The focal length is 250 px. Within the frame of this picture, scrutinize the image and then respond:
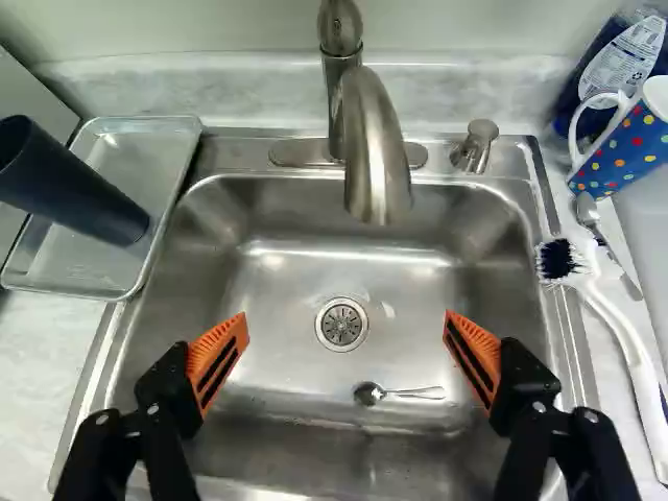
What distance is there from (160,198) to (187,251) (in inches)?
3.61

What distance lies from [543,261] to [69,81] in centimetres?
79.8

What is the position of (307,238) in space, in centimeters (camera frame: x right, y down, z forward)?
(-8.2, -5.2, 56.4)

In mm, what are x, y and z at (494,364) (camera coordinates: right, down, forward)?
(75, 51, 124)

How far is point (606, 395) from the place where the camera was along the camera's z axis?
0.279 m

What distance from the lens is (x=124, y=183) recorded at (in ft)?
1.386

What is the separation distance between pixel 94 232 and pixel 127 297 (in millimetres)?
101

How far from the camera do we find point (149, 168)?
42.6 cm

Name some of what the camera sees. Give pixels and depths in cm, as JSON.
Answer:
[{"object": "spoon", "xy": [416, 391], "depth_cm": 47.6}, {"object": "dark blue cup", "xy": [78, 188], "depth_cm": 28.3}, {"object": "brush", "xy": [615, 325], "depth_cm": 29.6}, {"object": "basin", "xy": [282, 292], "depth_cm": 56.2}, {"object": "metal tray", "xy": [135, 145], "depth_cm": 44.9}, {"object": "faucet", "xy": [376, 157], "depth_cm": 16.9}]

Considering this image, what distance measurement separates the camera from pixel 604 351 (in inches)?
11.63

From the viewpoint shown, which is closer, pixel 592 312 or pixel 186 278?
pixel 592 312

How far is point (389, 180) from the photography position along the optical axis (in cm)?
17.2

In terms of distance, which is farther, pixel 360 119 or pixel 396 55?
pixel 396 55

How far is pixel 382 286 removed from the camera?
21.97 inches

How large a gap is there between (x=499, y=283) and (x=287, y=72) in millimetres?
471

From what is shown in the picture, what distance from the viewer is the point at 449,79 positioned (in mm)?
370

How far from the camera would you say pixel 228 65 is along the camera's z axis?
0.378m

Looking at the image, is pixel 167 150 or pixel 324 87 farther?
pixel 167 150
